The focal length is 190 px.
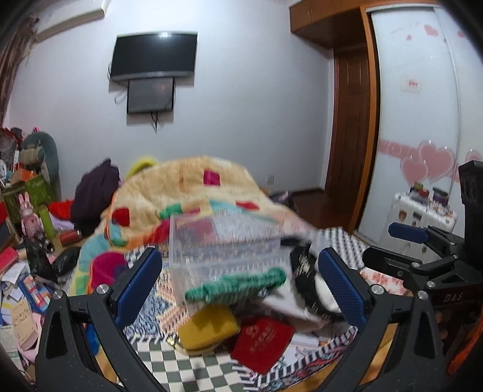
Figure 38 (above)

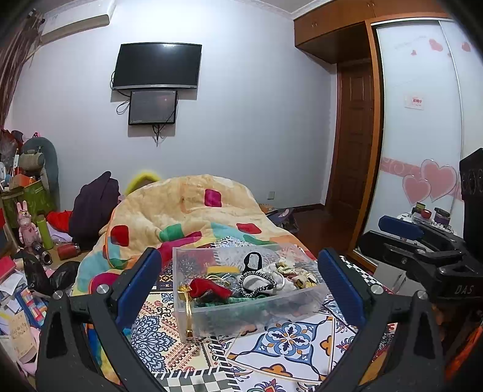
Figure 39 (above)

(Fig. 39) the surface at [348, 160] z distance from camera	2.010 m.
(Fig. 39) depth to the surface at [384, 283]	0.720 m.
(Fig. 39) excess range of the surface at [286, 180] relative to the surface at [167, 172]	0.575 m.
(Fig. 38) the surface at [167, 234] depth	0.530 m.
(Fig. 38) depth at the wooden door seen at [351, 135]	1.899 m.
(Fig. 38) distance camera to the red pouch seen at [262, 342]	0.161 m.
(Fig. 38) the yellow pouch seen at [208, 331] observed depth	0.150 m.
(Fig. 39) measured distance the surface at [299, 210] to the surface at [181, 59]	2.190 m.
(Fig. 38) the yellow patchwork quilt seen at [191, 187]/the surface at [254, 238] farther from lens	The yellow patchwork quilt seen at [191, 187].
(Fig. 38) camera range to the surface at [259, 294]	0.193 m.
